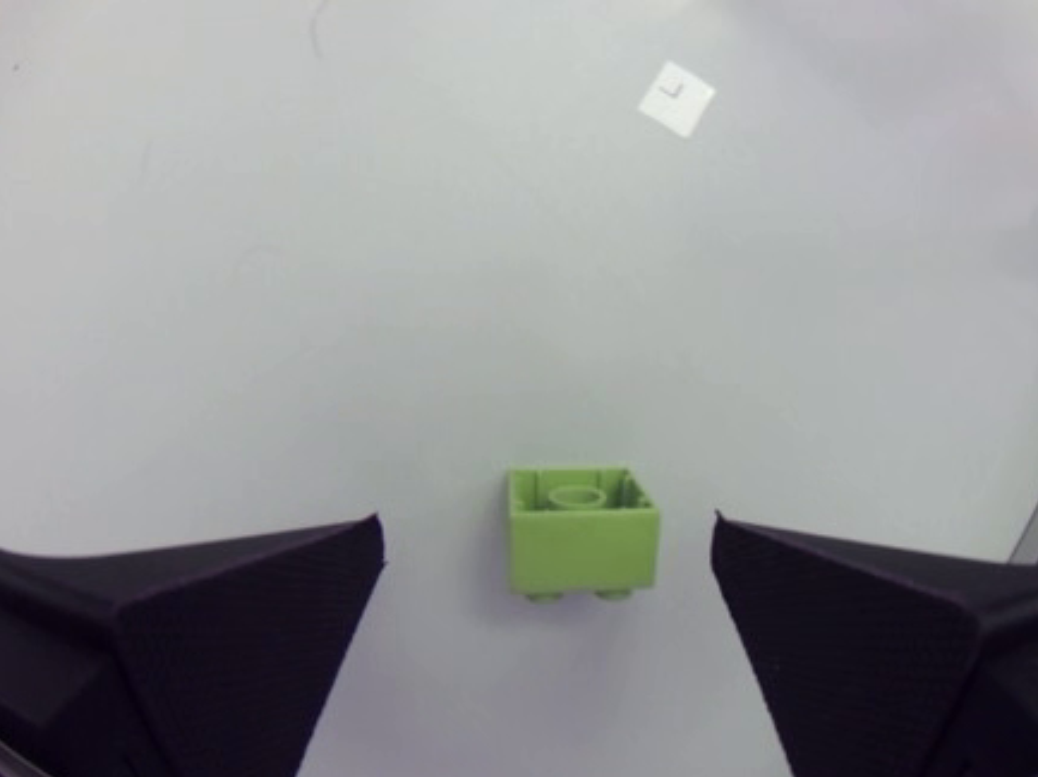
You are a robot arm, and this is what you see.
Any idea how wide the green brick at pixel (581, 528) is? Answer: approximately 0.031 meters
